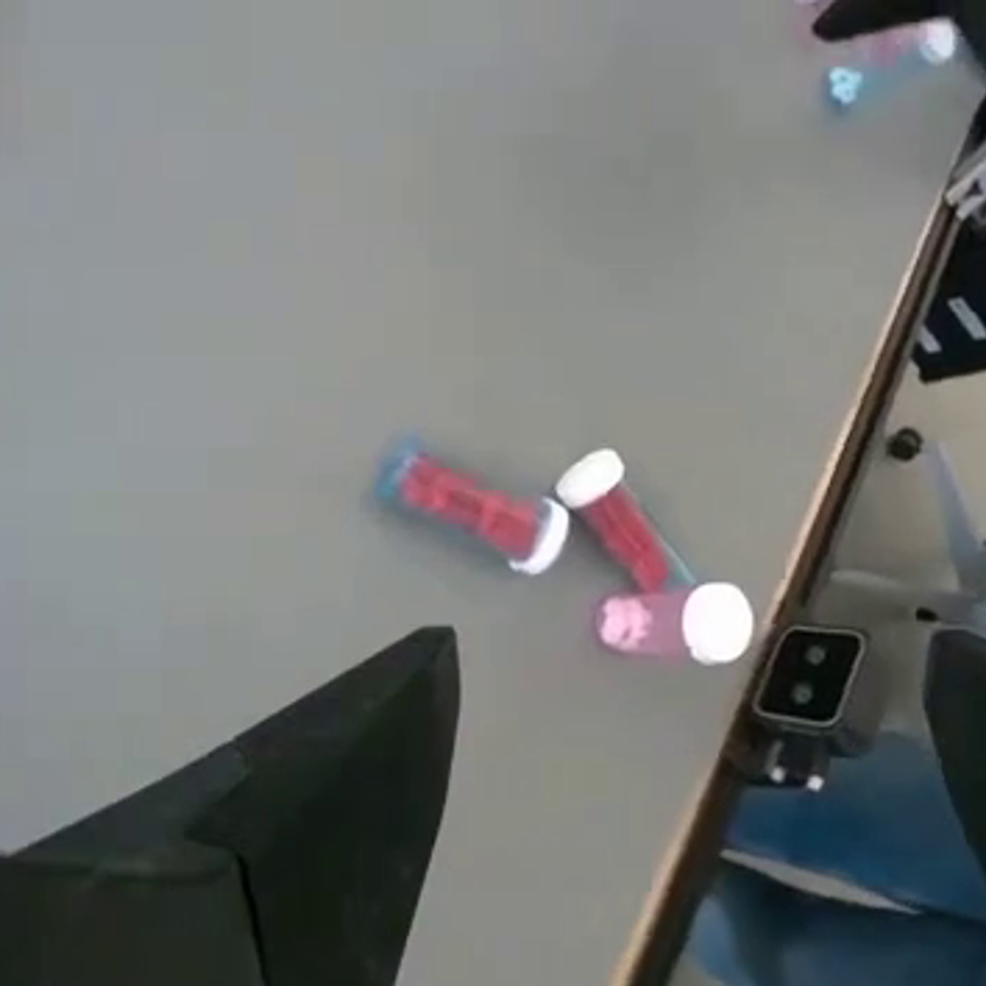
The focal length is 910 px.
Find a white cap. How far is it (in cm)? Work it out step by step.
Position in the image: (714, 614)
Edge pixels: (718, 583), (718, 661)
Size in the image = 661 − 583 = 78 px
Real size ≈ 2.6 cm
Depth = focal length × real size / size in the image = 910 × 2.6 / 78 = 30.3 cm
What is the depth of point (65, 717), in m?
0.239
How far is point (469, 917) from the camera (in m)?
0.304
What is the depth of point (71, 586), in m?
0.243
